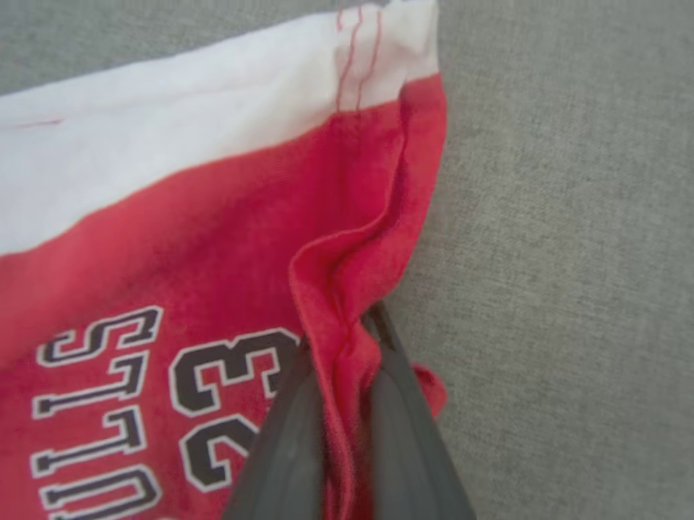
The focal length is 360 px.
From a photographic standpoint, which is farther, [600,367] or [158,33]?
[158,33]

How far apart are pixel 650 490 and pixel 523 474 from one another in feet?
0.119

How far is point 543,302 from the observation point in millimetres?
92

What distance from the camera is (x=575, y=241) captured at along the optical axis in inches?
3.68

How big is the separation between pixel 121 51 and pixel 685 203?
16.9 centimetres

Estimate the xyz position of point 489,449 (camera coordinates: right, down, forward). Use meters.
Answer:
(0.038, 0.050, 0.088)

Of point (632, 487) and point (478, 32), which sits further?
point (478, 32)

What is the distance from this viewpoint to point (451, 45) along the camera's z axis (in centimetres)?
10.5

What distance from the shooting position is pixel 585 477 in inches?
3.36

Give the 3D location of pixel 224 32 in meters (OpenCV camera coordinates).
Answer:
(-0.036, -0.067, 0.109)

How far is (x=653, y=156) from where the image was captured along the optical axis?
9.6 cm

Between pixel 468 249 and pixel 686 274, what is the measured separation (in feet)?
0.201

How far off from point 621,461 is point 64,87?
19.0cm

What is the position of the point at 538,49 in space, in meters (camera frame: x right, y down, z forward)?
(0.056, -0.061, 0.103)

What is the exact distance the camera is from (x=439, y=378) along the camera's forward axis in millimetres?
90

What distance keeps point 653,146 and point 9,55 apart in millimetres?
194

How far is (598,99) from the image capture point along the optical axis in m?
0.100

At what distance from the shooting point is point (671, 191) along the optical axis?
94 mm

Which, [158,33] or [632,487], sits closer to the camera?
[632,487]

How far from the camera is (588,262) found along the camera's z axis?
9.3cm

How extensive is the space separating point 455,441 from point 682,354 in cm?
6.7
